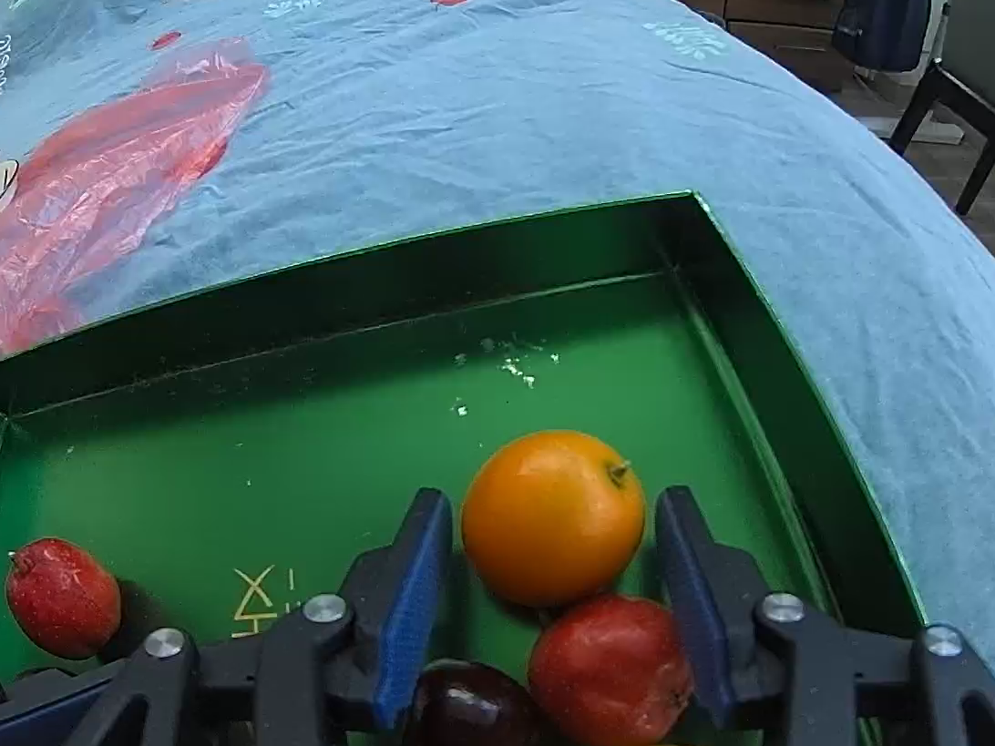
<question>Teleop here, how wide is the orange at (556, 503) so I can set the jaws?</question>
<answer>about 38 millimetres</answer>
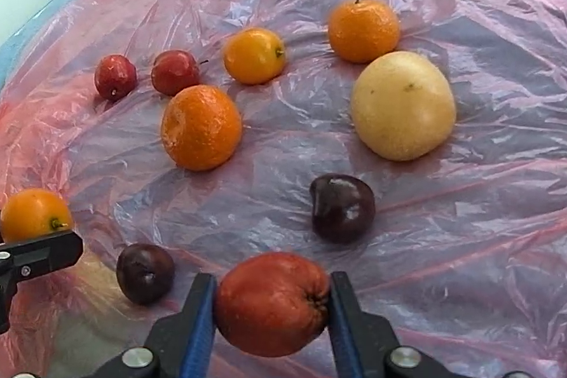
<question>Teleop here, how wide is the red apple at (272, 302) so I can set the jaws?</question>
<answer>about 32 millimetres</answer>
